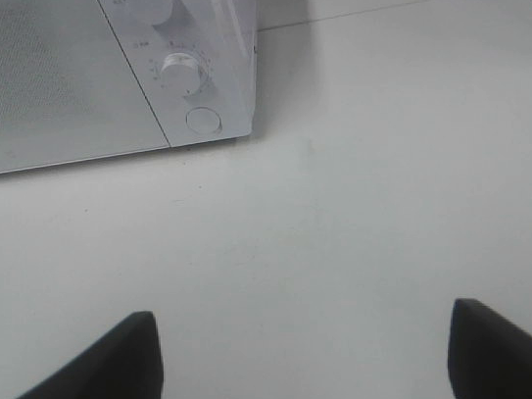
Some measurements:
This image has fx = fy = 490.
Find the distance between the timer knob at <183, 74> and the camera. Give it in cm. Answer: roughly 44.4cm
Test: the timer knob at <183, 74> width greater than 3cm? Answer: yes
